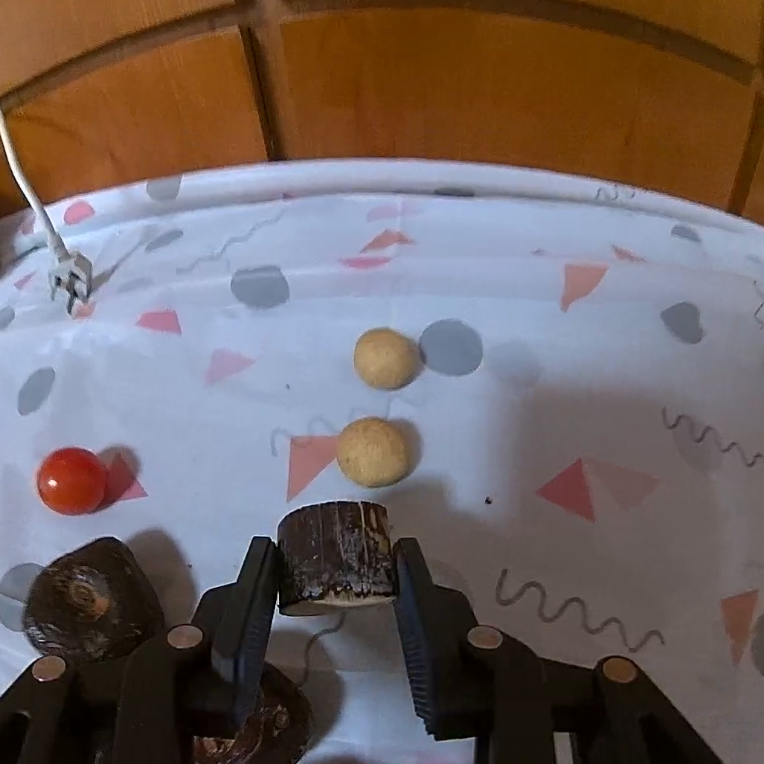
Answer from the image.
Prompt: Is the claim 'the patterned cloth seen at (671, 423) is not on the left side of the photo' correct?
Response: Yes

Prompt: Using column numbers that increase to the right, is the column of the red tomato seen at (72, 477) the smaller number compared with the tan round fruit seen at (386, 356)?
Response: Yes

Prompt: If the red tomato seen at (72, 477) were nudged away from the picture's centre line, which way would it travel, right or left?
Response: Left

